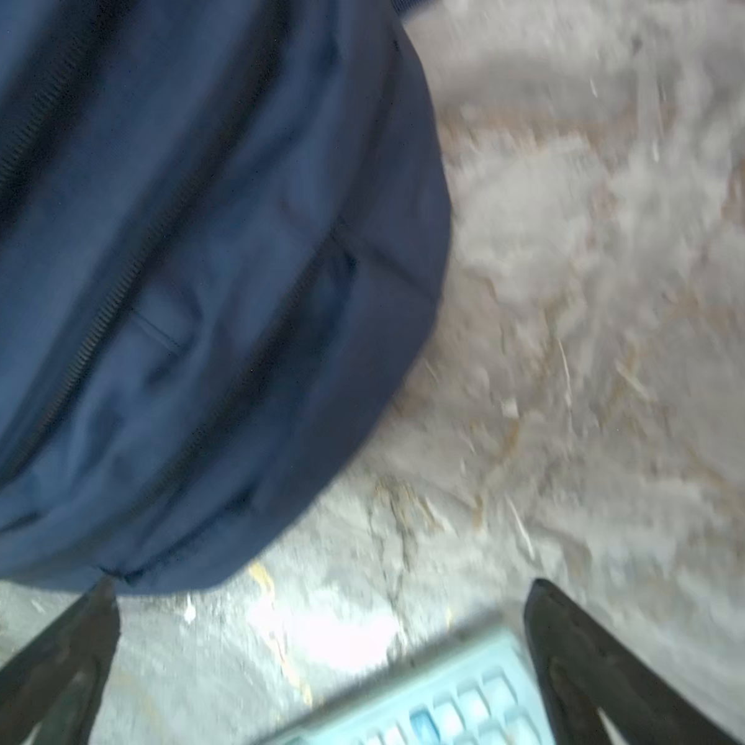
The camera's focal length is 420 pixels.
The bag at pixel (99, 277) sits 98mm from the gripper's fingertips.
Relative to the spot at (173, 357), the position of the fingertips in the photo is lower.
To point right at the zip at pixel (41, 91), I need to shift 72mm to the left and 98mm up.
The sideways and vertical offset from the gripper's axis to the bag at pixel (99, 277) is 61mm to the left and 55mm up.
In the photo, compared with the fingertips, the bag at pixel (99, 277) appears higher.
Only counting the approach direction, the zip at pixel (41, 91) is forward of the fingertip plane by 67mm.
